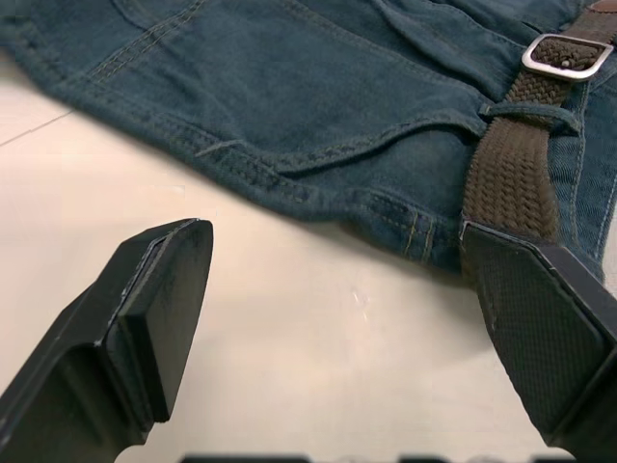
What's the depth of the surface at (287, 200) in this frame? 16.4 cm.
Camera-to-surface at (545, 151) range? 17.6 cm.
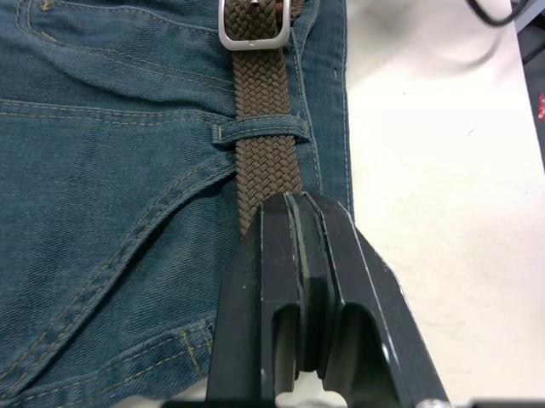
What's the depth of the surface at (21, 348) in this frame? 11.9 cm.
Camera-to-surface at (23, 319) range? 12.4 cm.
